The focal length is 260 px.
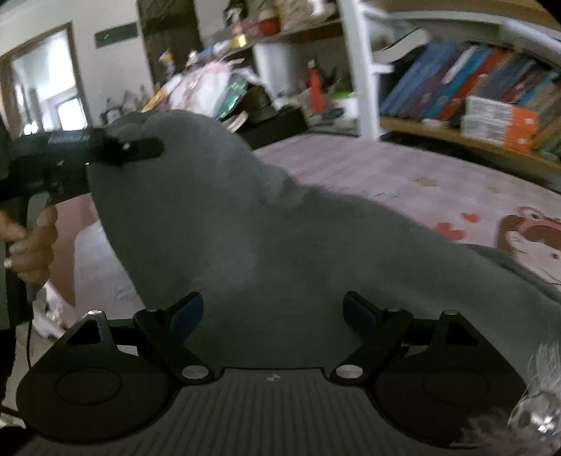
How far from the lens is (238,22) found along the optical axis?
2.298 feet

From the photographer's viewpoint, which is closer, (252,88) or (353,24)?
(353,24)

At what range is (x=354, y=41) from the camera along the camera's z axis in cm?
40.9

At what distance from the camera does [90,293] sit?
0.233 metres

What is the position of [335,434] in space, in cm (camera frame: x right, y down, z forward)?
(1.2, 3.8, 3.7)

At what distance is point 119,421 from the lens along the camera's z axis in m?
0.036

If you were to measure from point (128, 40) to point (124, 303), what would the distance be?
8.948 ft

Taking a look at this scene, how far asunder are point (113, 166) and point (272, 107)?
520 millimetres

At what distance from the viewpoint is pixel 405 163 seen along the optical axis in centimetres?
37.9

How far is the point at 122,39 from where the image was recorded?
1668mm

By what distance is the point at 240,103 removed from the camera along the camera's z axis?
0.597 metres

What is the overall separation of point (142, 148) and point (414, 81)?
549 mm

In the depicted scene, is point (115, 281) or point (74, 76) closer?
point (115, 281)

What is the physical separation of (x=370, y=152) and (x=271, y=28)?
0.511 meters

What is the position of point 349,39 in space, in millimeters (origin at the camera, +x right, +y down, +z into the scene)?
(160, -400, 412)

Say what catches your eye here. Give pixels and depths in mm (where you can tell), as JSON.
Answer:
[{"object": "pink bed cover", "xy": [386, 175], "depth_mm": 354}, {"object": "bookshelf", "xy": [473, 87], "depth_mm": 338}, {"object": "grey knit garment", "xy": [245, 231]}, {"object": "doorway", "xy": [45, 80]}, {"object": "white post", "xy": [357, 70], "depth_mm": 447}]

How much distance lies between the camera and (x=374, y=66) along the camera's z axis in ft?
1.435

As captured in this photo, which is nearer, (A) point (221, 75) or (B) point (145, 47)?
(A) point (221, 75)
